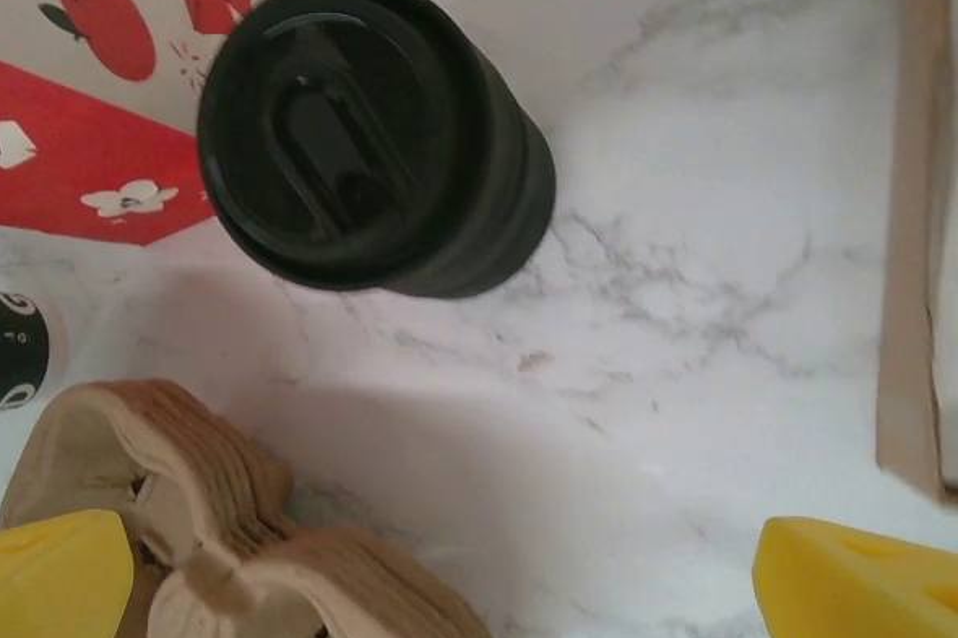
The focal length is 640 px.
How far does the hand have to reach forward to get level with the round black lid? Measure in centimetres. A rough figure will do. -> 10
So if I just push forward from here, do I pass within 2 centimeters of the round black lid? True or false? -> False.
